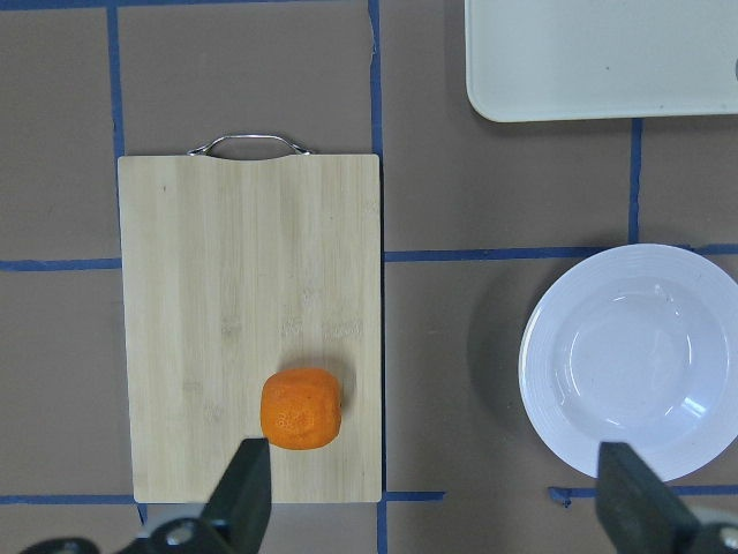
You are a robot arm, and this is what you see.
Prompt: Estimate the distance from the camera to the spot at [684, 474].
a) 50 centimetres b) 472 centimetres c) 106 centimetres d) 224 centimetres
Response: a

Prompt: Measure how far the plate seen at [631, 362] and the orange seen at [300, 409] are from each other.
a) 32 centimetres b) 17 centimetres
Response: a

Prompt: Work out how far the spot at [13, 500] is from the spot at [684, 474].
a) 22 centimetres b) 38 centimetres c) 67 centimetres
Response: c

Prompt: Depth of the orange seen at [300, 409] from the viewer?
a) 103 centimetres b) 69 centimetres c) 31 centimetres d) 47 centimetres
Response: d

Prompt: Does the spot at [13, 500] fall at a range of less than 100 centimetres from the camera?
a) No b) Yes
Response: b

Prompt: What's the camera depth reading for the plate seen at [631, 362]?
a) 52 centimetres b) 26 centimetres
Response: a

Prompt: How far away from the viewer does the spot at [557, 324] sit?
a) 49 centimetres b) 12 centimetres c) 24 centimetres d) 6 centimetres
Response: a

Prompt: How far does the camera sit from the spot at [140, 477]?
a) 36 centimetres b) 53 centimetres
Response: b

